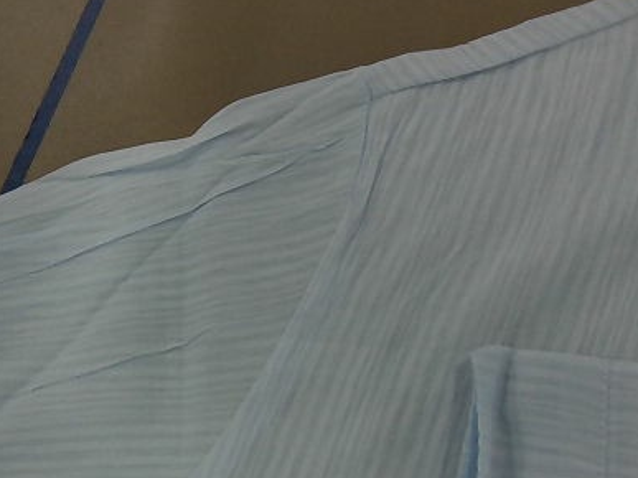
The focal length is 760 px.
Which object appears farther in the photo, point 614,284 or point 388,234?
point 388,234

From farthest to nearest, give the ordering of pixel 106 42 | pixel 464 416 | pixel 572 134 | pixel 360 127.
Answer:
pixel 106 42, pixel 360 127, pixel 572 134, pixel 464 416

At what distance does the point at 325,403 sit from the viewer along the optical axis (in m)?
0.277

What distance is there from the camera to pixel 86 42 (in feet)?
1.223

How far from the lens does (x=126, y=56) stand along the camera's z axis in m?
0.363

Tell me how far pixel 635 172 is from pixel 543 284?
0.175 ft

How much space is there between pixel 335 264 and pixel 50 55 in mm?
190

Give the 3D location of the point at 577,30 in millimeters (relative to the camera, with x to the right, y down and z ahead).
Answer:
(101, -82, 313)

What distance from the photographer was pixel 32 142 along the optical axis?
35.7 cm

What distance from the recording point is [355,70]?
33.0cm

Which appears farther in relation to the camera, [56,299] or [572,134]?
[56,299]

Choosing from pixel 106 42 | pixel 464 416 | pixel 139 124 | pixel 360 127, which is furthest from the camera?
pixel 106 42

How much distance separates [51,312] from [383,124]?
160 millimetres

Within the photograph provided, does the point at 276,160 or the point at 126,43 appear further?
the point at 126,43

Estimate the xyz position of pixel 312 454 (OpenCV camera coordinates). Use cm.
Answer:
(-0.2, 7.7, 27.0)

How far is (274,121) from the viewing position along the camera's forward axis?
1.081ft

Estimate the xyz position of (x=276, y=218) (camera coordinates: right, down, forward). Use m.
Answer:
(-0.018, -0.008, 0.311)

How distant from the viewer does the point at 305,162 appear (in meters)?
0.318

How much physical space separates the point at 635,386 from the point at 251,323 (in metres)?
0.136

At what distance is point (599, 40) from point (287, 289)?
155 mm

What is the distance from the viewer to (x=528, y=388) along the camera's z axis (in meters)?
0.263

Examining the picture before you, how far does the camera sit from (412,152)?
309 millimetres

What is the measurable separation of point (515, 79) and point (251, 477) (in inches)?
7.26
